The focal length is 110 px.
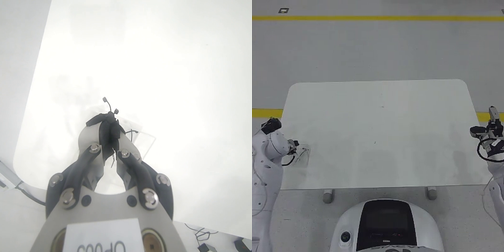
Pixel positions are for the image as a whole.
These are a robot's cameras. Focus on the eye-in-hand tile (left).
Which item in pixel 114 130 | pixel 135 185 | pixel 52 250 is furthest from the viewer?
pixel 114 130

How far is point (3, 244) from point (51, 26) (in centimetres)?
212.3

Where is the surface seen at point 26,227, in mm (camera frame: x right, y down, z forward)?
(-1070, 1085, 995)

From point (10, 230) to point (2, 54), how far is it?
5.560ft

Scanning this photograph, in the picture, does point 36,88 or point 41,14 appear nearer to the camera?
point 36,88

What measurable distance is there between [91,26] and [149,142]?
0.643 ft

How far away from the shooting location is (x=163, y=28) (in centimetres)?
15.2

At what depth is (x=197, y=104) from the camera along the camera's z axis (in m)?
0.201

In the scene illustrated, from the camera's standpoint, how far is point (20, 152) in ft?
0.507

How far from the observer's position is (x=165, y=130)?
0.667 feet

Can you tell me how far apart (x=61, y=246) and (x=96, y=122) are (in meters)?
0.094

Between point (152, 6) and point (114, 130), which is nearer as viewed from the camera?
point (114, 130)

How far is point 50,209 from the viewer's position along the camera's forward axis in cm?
5.5

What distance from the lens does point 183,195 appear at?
27.0cm

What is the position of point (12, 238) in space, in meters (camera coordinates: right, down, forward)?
(-1.258, 1.252, 1.001)

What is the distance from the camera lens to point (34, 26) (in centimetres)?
57.3

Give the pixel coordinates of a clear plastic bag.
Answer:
[143,140]

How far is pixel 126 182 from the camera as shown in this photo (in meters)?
0.089
